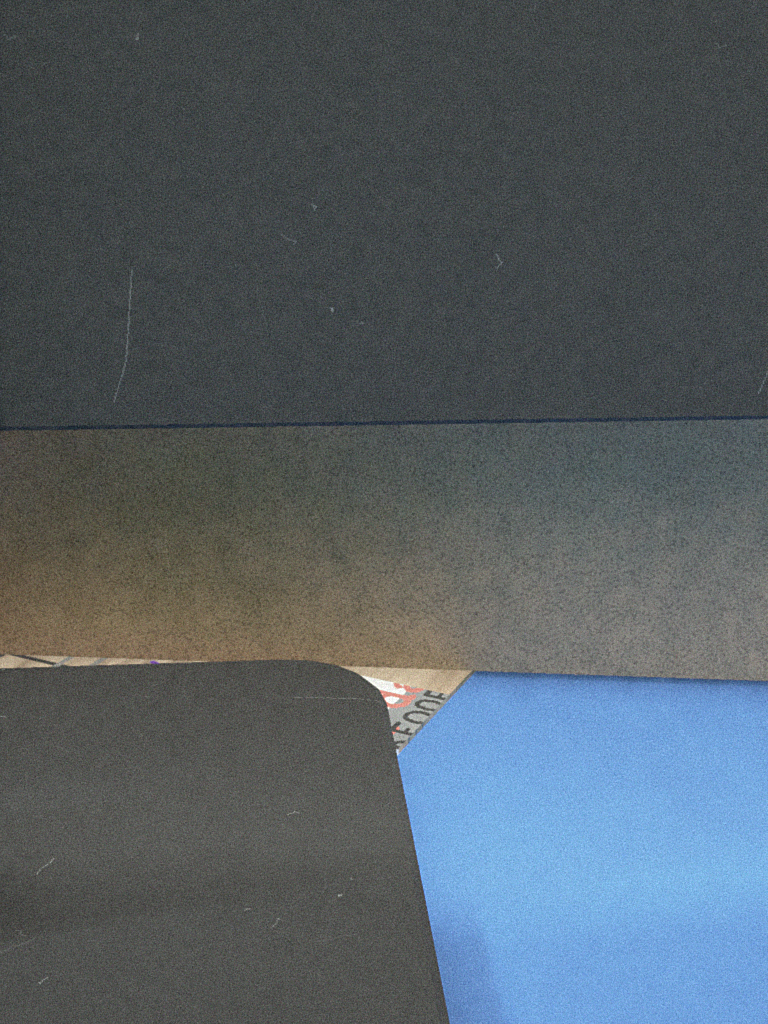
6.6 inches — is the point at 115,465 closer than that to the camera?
no
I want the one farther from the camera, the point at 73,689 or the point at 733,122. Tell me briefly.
Probably the point at 73,689.
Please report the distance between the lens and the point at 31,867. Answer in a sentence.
The point at 31,867 sits about 9 inches away.
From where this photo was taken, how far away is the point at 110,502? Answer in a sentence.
Its depth is about 13 inches.
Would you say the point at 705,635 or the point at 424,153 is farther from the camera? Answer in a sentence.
My answer is the point at 705,635.
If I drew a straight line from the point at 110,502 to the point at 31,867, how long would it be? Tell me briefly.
Straight line: 5 inches.
